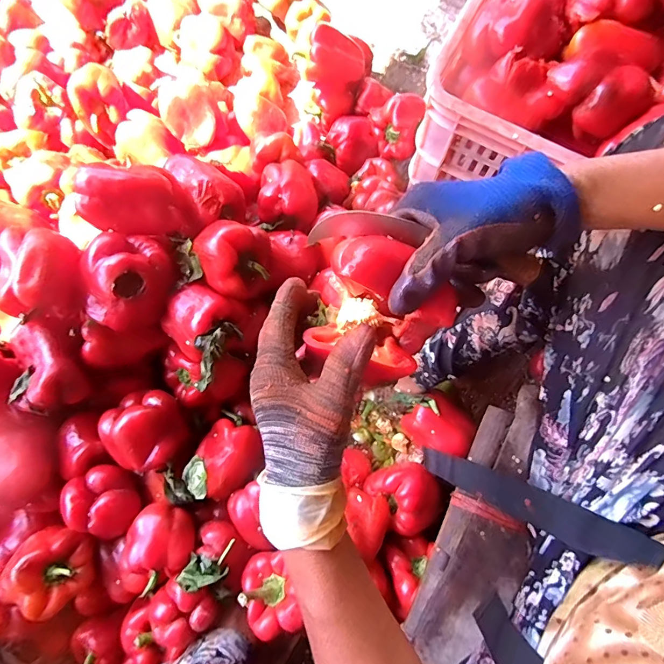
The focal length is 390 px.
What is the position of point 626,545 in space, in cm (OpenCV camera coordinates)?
(22.5, 16.3, 30.1)

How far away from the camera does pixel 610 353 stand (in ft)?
1.036

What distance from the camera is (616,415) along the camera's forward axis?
31.3 cm

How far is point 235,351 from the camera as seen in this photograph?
567mm

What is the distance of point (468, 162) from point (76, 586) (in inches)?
29.24

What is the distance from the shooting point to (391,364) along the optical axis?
0.291 m

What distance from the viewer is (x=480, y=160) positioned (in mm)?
507

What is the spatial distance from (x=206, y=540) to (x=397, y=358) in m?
0.384

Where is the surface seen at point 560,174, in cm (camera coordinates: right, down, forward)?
(14.1, -9.7, 24.3)

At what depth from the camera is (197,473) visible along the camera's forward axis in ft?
1.687

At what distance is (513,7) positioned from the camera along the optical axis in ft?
1.417

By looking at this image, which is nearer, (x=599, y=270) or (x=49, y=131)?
(x=599, y=270)

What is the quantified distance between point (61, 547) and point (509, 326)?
0.598 meters

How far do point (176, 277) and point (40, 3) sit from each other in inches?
33.52

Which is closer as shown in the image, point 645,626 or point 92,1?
point 645,626

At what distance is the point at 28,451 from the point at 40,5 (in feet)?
3.165

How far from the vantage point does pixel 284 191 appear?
56.3 centimetres

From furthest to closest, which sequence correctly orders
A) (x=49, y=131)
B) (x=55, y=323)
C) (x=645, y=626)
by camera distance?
(x=49, y=131), (x=55, y=323), (x=645, y=626)

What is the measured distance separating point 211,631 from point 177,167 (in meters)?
0.590

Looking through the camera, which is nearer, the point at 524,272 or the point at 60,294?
the point at 524,272

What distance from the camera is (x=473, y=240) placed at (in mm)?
247

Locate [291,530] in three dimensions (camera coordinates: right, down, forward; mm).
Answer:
(-24, 118, 235)

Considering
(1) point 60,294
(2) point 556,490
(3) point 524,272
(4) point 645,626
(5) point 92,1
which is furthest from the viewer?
(5) point 92,1
